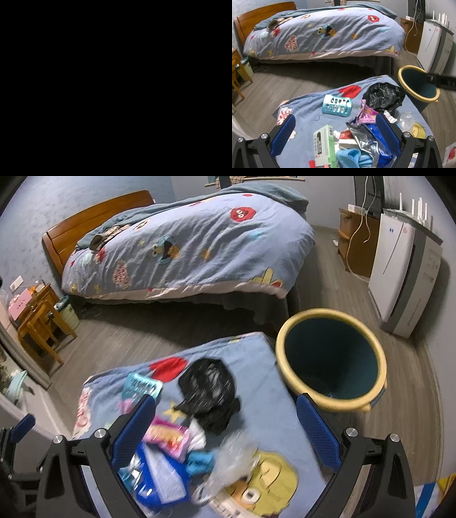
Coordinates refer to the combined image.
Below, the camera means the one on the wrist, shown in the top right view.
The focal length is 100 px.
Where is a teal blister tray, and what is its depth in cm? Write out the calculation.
Position in the image: (337, 106)
Edges: (322, 103), (351, 108)
Size in pixels = sqrt((351 - 322)^2 + (108 - 103)^2) = 29 px
Real size: about 10.0 cm
Depth = focal length * real size / size in pixels = 100 * 10.0 / 29 = 34.5 cm
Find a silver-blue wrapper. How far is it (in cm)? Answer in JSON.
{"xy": [370, 140], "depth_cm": 19.8}
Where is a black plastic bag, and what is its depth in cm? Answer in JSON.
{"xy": [384, 96], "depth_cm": 30.4}
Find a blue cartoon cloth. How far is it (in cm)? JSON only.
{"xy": [303, 106], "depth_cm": 34.9}
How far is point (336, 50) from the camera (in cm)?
61.5
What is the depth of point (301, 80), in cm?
85.3
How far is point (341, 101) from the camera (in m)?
0.346
